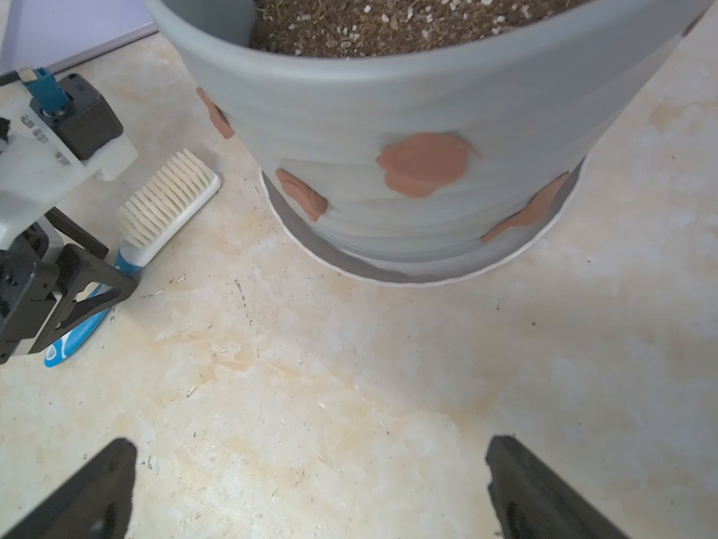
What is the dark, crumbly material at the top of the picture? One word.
Soil
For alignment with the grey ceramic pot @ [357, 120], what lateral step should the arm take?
To line the gripper up with the grey ceramic pot @ [357, 120], it needs to move 0.4 inches to the right.
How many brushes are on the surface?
Just one
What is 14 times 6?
14 times 6 is 84.
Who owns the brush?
I can't tell who owns it from the photo.
